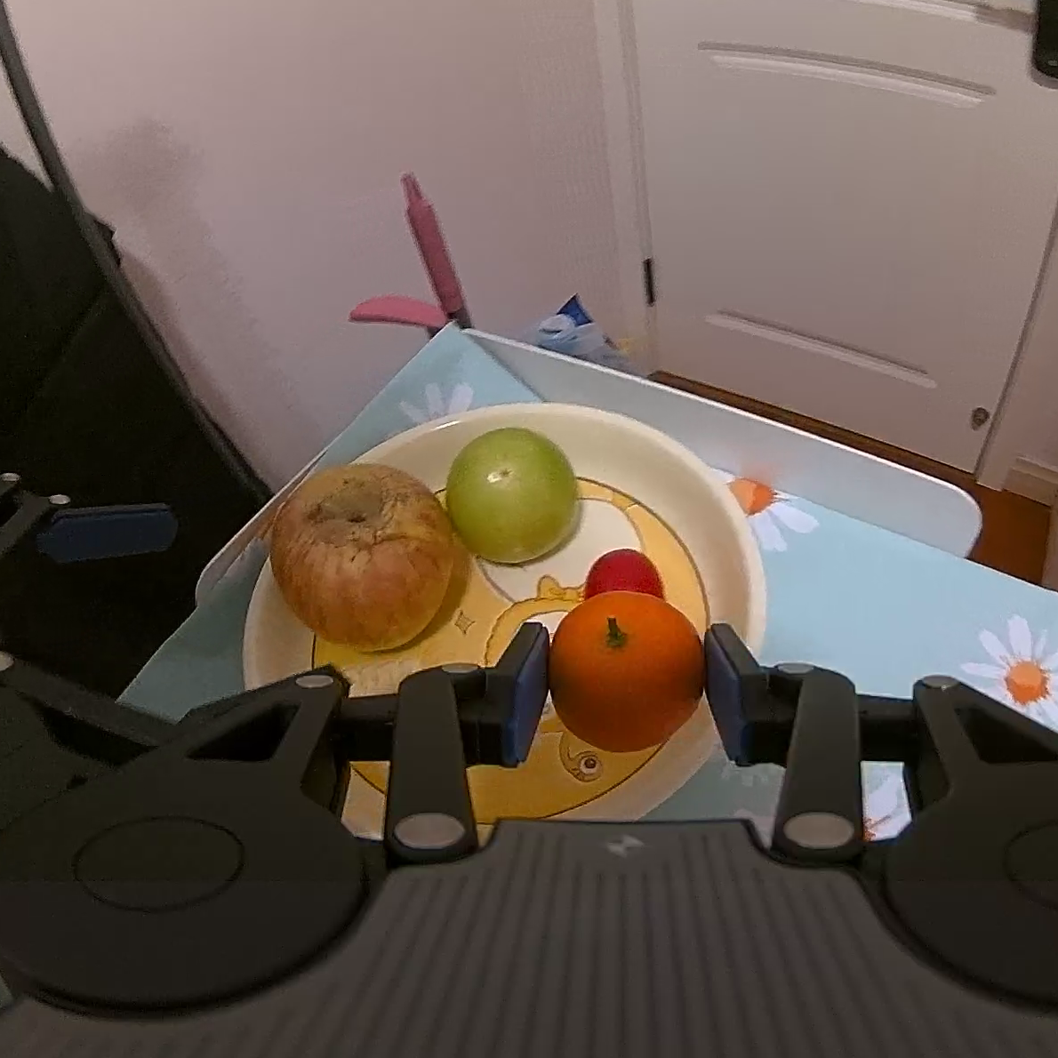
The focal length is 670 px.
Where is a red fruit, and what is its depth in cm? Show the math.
Position in the image: (624, 571)
Endpoints: (589, 574), (657, 572)
Span in pixels = sqrt((657 - 589)**2 + (574 - 572)**2) = 68 px
Actual span ~ 2.5 cm
Distance = focal length * actual span / span in pixels = 670 * 2.5 / 68 = 24.6 cm
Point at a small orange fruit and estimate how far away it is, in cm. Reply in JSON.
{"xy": [624, 659], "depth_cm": 12.6}
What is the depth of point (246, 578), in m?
0.252
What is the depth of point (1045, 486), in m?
1.153
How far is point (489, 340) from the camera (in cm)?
33.1
